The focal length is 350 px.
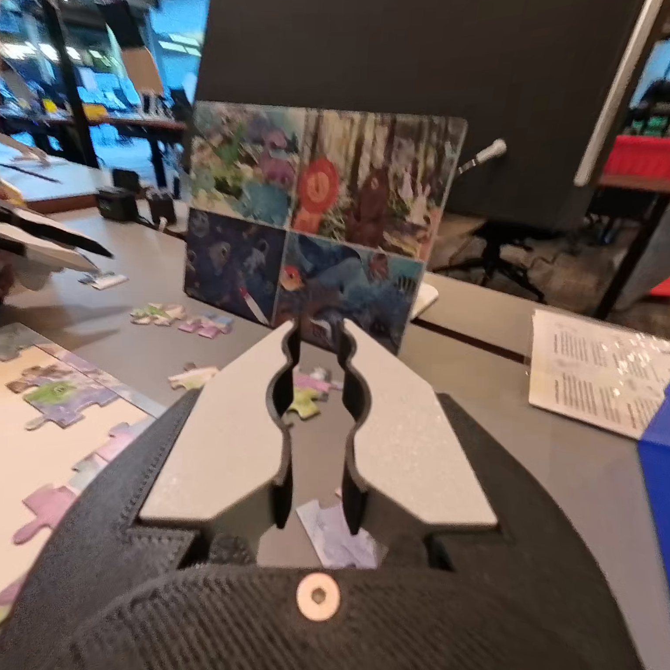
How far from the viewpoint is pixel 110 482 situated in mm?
67

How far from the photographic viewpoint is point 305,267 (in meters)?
0.380

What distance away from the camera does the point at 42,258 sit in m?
0.353

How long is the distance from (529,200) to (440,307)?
19.8 centimetres

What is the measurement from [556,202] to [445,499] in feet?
1.039

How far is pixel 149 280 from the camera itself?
19.58 inches

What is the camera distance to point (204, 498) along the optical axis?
64 millimetres

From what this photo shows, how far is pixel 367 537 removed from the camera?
213 mm

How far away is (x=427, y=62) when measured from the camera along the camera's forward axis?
33.3cm

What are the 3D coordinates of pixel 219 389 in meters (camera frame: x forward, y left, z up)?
(0.093, 0.031, -0.015)

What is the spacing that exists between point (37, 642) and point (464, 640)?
58mm

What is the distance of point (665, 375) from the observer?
1.268 feet

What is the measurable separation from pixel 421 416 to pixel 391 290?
26.3cm

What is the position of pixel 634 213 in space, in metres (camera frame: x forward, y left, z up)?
(1.348, -1.075, 0.430)

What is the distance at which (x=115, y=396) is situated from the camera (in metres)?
0.297

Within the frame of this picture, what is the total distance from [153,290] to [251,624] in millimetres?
501

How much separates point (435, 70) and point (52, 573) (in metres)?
0.410

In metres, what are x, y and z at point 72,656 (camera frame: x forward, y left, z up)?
(0.041, 0.033, -0.040)
